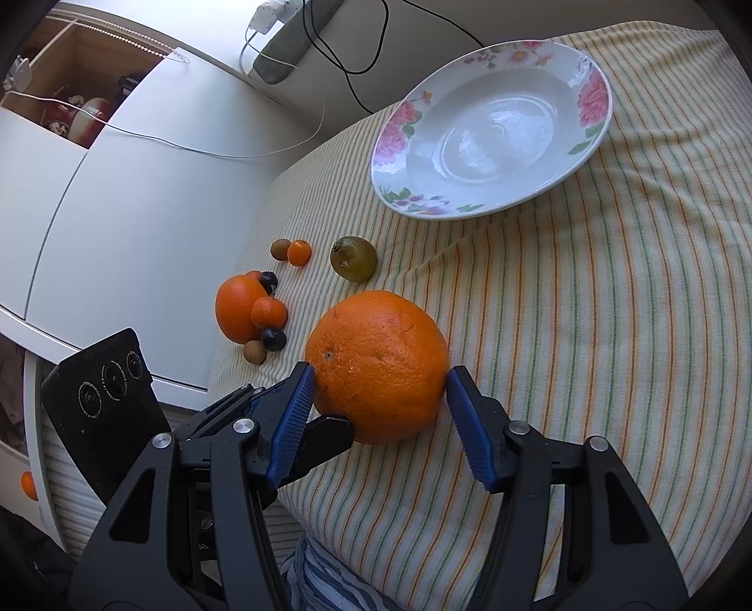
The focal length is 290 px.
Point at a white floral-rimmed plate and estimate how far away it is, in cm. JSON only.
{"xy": [510, 117], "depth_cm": 15.6}
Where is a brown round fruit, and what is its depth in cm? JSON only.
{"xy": [280, 245], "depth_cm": 32.4}
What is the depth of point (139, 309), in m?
0.36
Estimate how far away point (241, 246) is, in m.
0.49
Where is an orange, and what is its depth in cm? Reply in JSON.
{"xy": [377, 355], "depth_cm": 11.0}
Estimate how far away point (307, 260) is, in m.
0.29
